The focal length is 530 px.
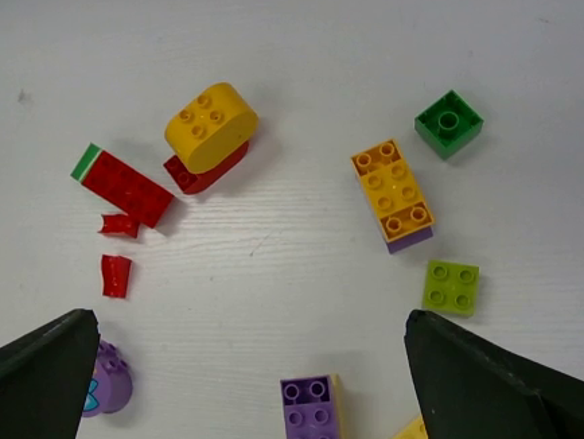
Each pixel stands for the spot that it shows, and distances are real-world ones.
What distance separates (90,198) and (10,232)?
8.3 centimetres

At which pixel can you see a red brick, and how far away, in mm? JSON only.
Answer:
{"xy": [127, 187], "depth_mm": 390}

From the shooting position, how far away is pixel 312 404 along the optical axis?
32.0 centimetres

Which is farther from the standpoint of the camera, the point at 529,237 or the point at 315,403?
the point at 529,237

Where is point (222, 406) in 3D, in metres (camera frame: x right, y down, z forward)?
(-0.049, 0.133, 0.369)

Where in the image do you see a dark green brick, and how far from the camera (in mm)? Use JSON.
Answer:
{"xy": [448, 123], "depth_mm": 373}

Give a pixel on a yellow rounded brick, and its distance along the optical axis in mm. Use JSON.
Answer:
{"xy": [210, 117], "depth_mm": 361}

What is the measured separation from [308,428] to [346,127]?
215mm

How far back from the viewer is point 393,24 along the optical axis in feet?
1.365

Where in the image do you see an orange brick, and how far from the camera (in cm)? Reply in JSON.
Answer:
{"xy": [394, 193], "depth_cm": 34.3}

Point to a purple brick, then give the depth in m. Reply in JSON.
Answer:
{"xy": [311, 427], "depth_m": 0.317}

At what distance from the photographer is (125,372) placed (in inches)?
15.07

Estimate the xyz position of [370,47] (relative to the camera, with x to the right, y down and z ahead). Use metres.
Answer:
(0.059, -0.130, 0.415)

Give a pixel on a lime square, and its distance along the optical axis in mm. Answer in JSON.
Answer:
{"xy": [451, 286], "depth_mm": 342}

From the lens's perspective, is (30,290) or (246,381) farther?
(30,290)

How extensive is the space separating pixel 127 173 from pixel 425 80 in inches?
9.04

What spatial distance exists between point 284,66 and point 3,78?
10.82 inches

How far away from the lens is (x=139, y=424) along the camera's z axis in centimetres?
37.8

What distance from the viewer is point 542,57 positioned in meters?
0.386

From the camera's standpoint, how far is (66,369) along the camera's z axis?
122 mm

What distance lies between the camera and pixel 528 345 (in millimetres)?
341

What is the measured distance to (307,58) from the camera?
1.392ft

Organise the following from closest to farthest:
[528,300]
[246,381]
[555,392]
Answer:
1. [555,392]
2. [528,300]
3. [246,381]
